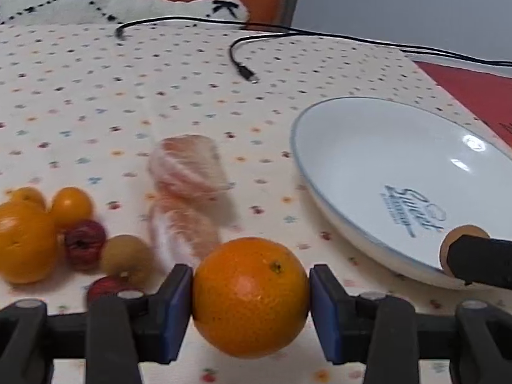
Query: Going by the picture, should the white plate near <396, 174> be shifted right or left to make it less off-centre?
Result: left
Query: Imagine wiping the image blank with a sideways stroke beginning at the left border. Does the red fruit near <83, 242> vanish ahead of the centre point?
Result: yes
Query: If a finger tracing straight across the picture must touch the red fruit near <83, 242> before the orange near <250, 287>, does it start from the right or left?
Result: left
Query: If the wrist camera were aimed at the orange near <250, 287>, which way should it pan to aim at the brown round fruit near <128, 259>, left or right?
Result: left
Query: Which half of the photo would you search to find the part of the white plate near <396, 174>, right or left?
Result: right
